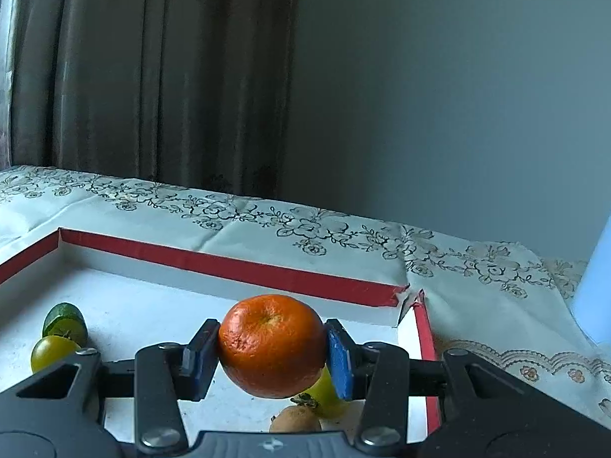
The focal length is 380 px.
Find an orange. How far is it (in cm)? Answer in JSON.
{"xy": [270, 348], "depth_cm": 11.2}
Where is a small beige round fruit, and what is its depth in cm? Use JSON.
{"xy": [295, 418], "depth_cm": 17.2}
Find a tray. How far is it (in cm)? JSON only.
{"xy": [137, 294], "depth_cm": 28.8}
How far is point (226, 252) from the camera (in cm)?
36.9
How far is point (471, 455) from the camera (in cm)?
4.7
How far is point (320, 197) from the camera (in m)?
1.208
